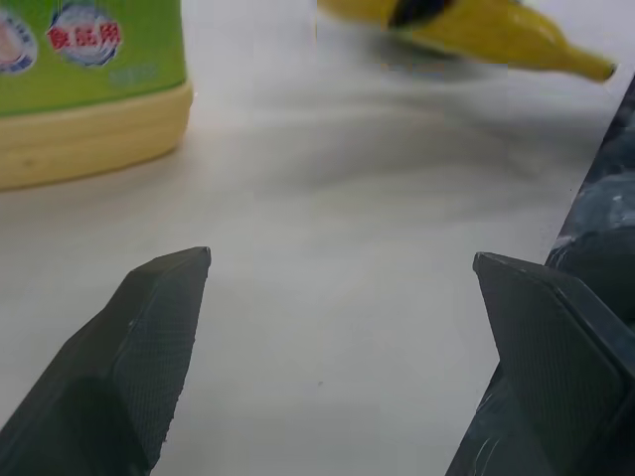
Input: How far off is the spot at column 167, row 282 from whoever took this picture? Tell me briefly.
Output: 7.4 centimeters.
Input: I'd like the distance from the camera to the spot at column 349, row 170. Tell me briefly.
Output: Somewhere near 21.0 centimeters.
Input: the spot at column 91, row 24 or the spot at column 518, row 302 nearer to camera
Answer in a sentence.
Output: The closer one is the spot at column 518, row 302.
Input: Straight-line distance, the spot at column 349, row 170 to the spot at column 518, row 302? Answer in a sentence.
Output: That's roughly 14.2 centimeters.
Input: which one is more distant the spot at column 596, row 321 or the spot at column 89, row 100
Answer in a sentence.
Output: My answer is the spot at column 89, row 100.
